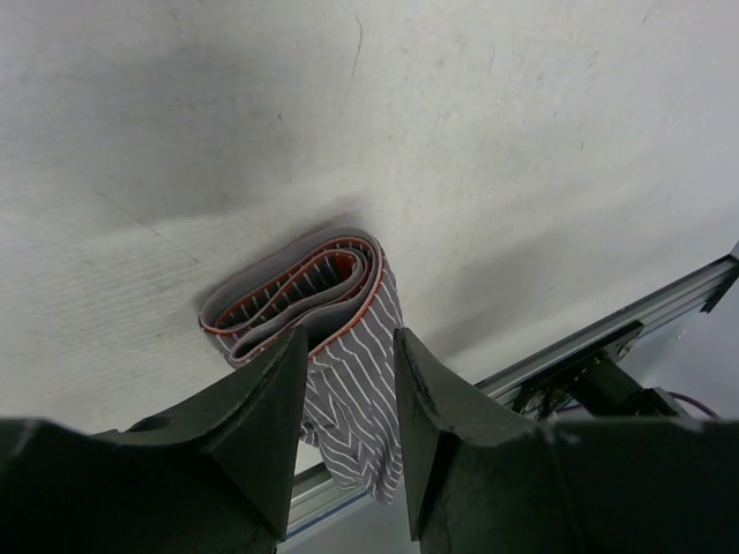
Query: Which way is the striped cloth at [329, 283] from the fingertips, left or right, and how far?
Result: 1.3 centimeters to the left.
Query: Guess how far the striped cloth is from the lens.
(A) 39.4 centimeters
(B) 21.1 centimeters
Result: B
